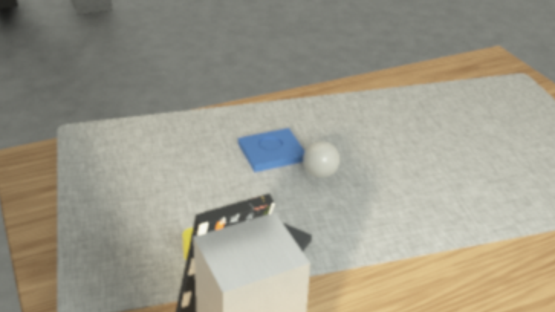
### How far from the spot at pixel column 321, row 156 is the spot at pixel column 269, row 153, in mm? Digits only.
76

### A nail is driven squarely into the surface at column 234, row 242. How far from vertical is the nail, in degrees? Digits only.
0

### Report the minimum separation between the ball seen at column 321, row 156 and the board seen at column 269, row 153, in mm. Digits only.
9

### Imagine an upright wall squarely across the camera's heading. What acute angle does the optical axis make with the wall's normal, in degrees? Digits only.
37

